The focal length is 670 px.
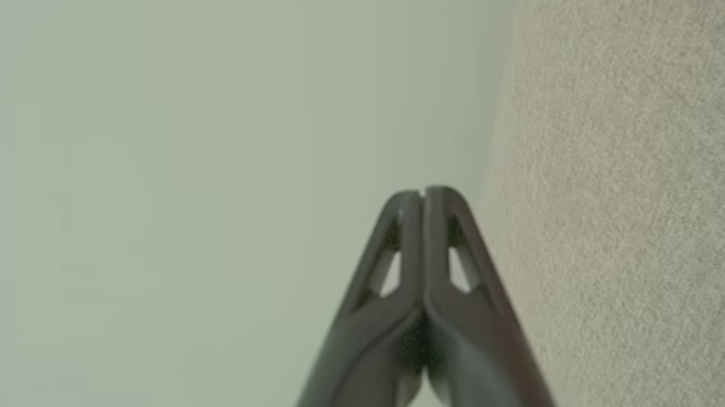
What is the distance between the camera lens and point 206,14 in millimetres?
751

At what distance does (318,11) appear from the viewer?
75.6 cm

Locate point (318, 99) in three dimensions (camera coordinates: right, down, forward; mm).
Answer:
(-54, -129, 821)

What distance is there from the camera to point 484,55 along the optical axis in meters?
0.798

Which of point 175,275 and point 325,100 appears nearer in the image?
point 325,100

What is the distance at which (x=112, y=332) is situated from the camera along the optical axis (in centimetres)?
102.9

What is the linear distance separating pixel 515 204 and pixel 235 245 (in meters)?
0.609

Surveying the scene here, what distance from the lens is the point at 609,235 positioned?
0.276 m

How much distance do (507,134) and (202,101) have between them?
48.4 cm

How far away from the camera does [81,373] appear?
1075 mm

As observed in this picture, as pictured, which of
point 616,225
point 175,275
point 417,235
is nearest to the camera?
point 417,235

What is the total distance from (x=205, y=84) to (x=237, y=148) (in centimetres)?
9.7

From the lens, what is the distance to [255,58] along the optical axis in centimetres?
78.6

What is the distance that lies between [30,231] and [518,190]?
2.434 ft

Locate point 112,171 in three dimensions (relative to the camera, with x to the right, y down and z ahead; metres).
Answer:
(-0.319, -0.041, 0.866)

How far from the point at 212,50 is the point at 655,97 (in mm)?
625

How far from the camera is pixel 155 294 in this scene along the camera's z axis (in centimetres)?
99.0

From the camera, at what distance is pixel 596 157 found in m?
0.286

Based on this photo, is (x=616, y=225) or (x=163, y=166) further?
(x=163, y=166)

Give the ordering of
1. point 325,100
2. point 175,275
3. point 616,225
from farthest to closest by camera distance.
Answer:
1. point 175,275
2. point 325,100
3. point 616,225

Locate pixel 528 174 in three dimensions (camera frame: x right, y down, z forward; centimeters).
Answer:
(9.6, -1.7, 37.9)

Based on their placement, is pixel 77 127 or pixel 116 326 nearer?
pixel 77 127

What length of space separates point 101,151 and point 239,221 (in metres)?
0.197
